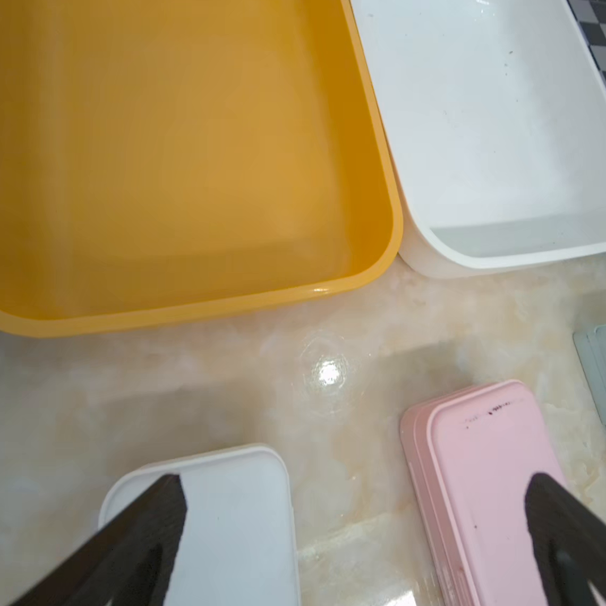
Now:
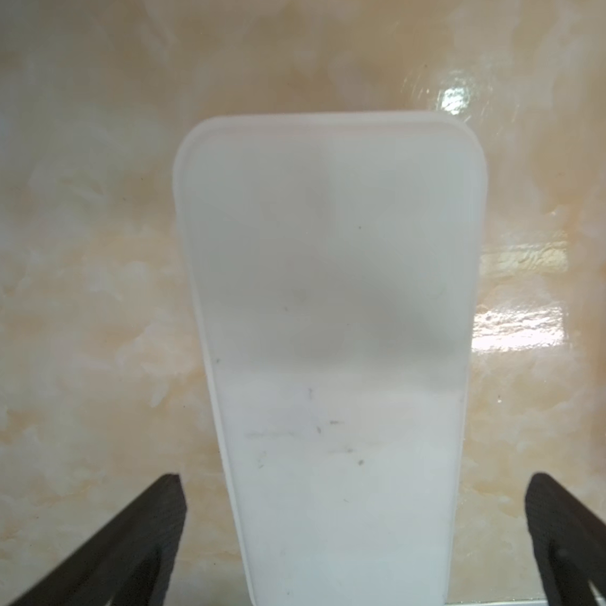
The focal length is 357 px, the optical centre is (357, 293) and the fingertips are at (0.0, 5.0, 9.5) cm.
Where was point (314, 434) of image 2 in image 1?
out of view
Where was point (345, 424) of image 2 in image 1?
out of view
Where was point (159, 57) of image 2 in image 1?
[88, 428]
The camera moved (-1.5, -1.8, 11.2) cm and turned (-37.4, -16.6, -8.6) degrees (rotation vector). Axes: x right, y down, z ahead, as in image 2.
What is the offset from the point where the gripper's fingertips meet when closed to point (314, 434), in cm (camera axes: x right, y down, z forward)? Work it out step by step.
Match in image 1: out of view, so can't triangulate
Depth ~ 11.9 cm
Right of the camera ~ -1.4 cm
Down from the camera ~ 4.4 cm
Offset = (right, down, depth) - fingertips = (-1.4, 4.4, 11.9) - (0.0, 5.0, 9.5) = (-1.4, -0.6, 2.4) cm
Would the fingertips close on that exact spot? no
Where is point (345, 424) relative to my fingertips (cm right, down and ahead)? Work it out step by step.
Match in image 1: out of view, so can't triangulate
Depth ~ 11.8 cm
Right of the camera ~ -0.4 cm
Down from the camera ~ 4.1 cm
Offset = (right, down, depth) - fingertips = (-0.4, 4.1, 11.8) - (0.0, 5.0, 9.5) = (-0.4, -0.9, 2.3) cm
Would the fingertips close on that exact spot? no
